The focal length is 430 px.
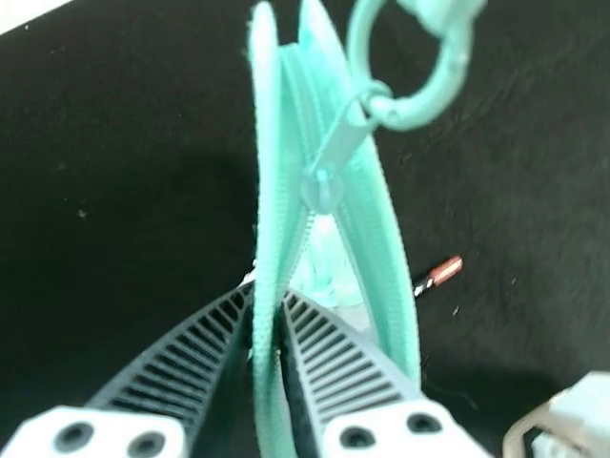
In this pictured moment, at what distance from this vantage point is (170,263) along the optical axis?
1.056 feet

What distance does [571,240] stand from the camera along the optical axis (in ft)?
1.050

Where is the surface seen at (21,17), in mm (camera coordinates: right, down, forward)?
(-234, -176, 368)

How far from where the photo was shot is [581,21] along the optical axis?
0.360 meters

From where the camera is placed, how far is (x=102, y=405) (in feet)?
0.265

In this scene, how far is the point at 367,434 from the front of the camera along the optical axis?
7.4 centimetres

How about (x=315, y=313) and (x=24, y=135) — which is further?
(x=24, y=135)

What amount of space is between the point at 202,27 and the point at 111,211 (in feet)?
0.556

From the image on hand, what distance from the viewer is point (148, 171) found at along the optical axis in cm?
33.7

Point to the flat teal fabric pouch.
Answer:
(272, 172)

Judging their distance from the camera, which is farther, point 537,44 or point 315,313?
point 537,44

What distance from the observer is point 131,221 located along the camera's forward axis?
329 millimetres

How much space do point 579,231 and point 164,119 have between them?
1.076 feet

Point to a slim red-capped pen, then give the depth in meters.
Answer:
(438, 272), 0.317 meters

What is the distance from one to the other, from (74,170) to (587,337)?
0.398m

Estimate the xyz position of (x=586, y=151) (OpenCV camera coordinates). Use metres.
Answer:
(0.224, -0.056, 0.335)

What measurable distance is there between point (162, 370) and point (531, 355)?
29.3 cm

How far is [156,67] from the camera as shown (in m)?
0.356
